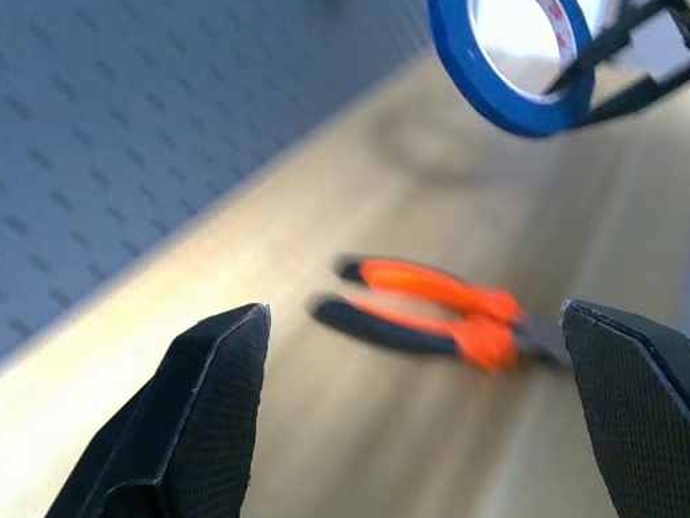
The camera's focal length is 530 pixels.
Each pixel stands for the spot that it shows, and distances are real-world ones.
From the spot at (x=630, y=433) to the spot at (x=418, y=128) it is 0.399 meters.
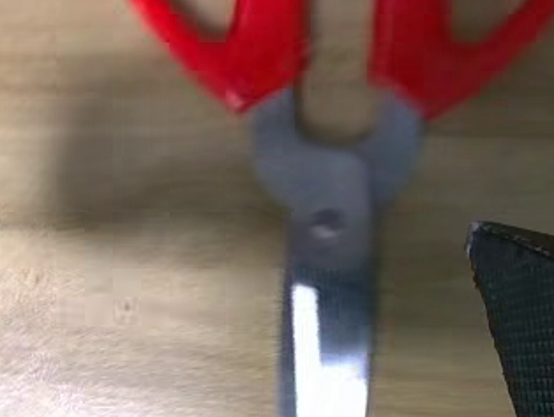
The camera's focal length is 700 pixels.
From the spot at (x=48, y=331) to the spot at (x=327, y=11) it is 0.074 meters.
